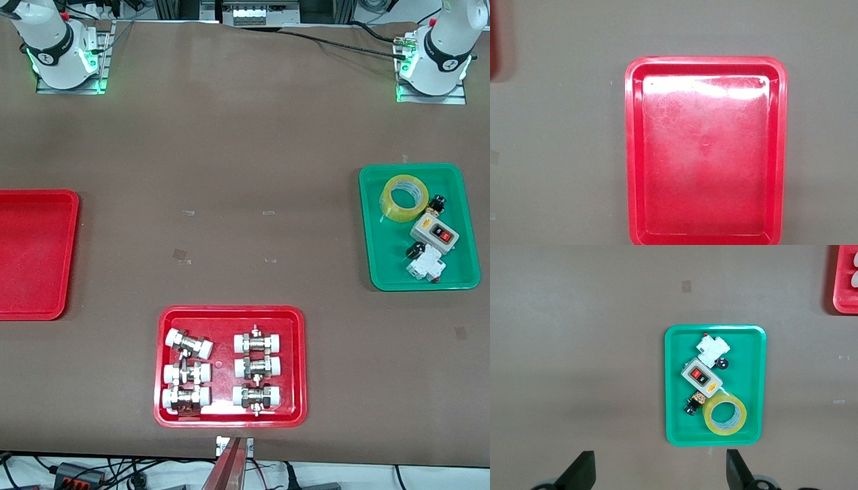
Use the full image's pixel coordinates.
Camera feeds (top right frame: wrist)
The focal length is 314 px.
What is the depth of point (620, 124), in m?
0.550
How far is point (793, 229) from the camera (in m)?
0.571
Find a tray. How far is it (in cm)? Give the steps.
Position in the image: (634, 149)
Endpoints: (627, 154), (784, 155)
Apparent size = sqrt((784 - 627)^2 + (155 - 154)^2) = 157 px
Physical size: about 26.5 cm
Distance from the camera = focal length * physical size / apparent size = 314 * 26.5 / 157 = 53.0 cm
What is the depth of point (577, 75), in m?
0.539
